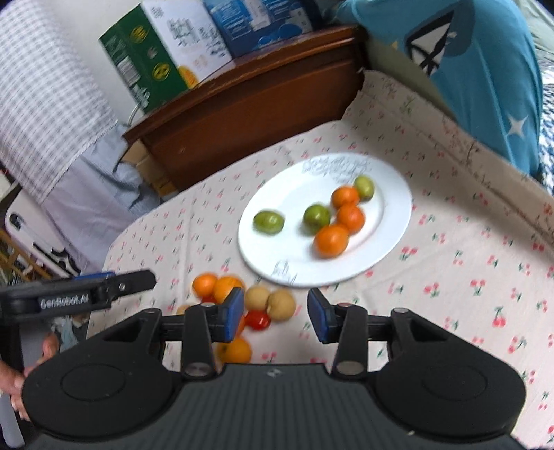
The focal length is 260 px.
(1) As the camera sees it, how much left or right, up or down, and forward or back does the green fruit @ 270,222 need to travel to get to the white plate @ 283,258?
a) right: 0.014m, then down: 0.038m, then back: 0.024m
b) right: 0.014m, then up: 0.038m, then back: 0.024m
Solution: a) right: 0.014m, then down: 0.038m, then back: 0.024m
(2) From this view, does the green fruit @ 270,222 appear narrower than 0.02m?
a) Yes
b) No
Solution: b) No
(3) Tell me the move, in the camera's own directions (left/right, up/down, forward/back), that brings the green fruit @ 270,222 to where the small orange @ 347,194 is.
a) left: 0.081m, then down: 0.029m, then back: 0.030m
b) right: 0.081m, then down: 0.029m, then back: 0.030m
c) right: 0.081m, then up: 0.029m, then back: 0.030m
d) left: 0.081m, then up: 0.029m, then back: 0.030m
Solution: c) right: 0.081m, then up: 0.029m, then back: 0.030m
